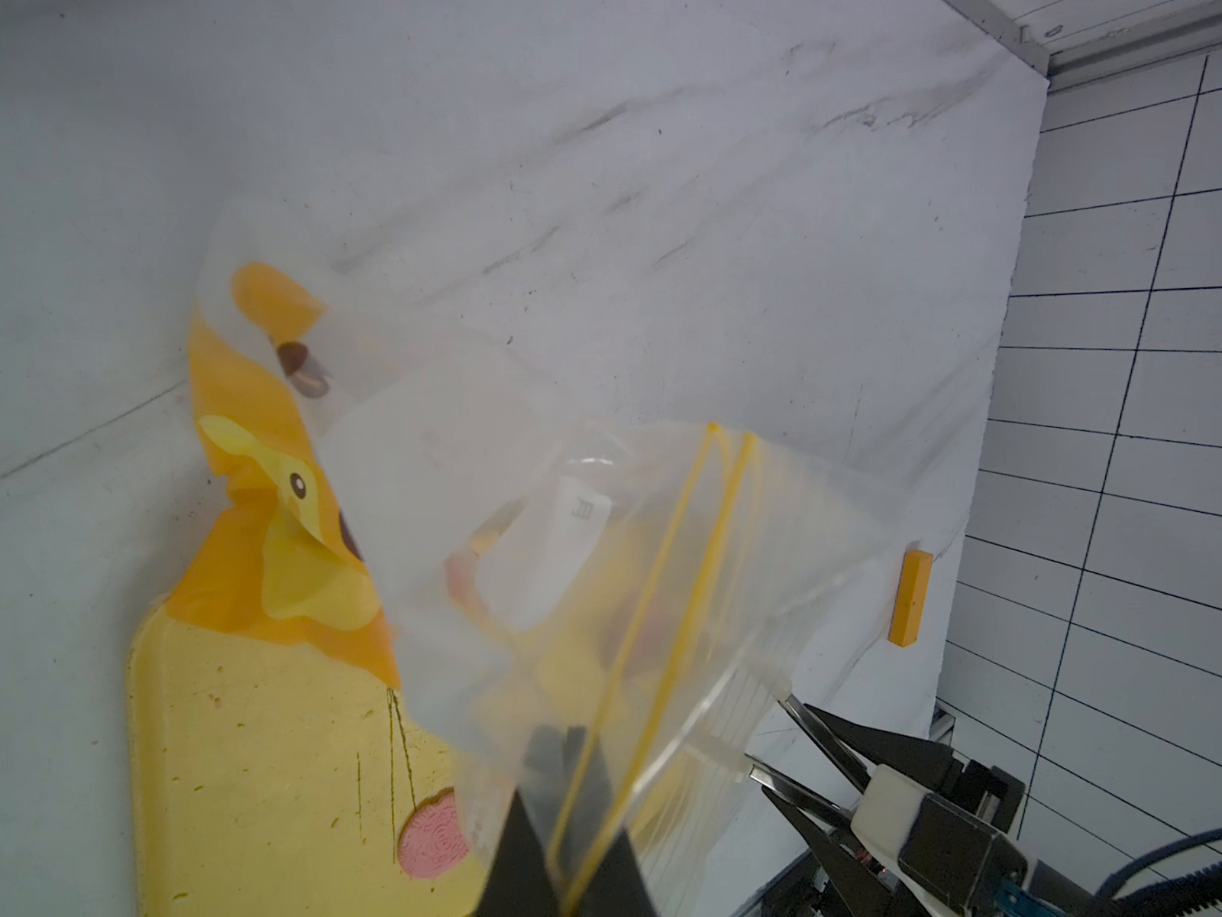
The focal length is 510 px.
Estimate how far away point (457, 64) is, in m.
0.21
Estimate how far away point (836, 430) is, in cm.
41.2
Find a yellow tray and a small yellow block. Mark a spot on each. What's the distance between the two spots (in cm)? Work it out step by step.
Yellow tray: pixel (287, 766), depth ≈ 22.0 cm
Small yellow block: pixel (919, 562), depth ≈ 51.7 cm
Gap in the image plane ≈ 48.1 cm
Depth gap = 51.7 - 22.0 = 29.7 cm
Straight-line distance = √(gap in the image plane² + depth gap²) = √(48.1² + 29.7²) = 56.5 cm
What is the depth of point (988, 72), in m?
0.44
